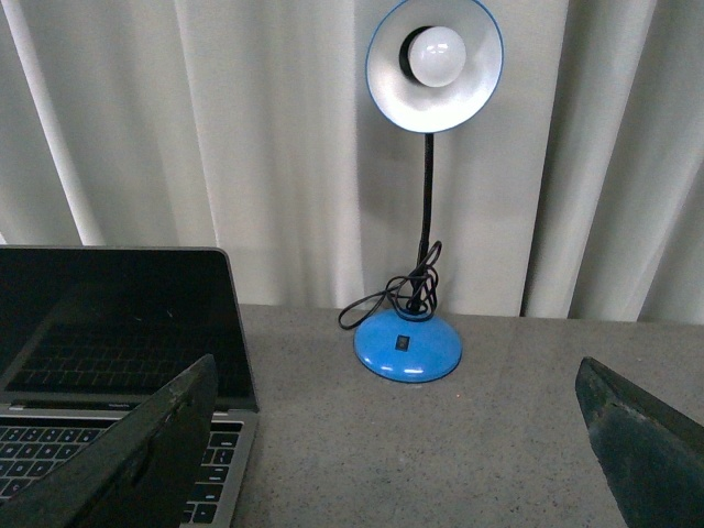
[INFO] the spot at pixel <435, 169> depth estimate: 21 in.
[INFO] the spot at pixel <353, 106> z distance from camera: 20 in.
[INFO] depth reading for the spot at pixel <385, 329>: 22 in.
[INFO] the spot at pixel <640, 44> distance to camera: 18 in.
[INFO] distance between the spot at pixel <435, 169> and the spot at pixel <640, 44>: 10 in.
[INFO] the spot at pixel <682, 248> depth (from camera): 23 in.
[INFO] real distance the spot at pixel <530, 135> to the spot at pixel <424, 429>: 14 in.
